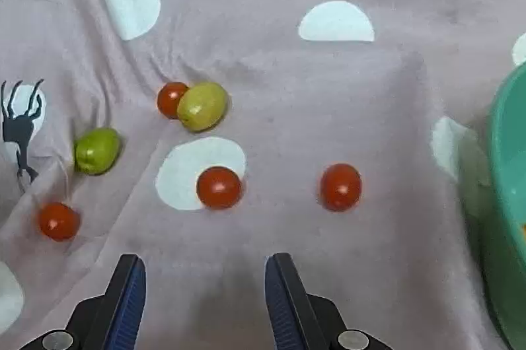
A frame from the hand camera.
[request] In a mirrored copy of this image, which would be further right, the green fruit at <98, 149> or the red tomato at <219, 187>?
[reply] the green fruit
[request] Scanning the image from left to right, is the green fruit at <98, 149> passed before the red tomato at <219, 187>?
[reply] yes
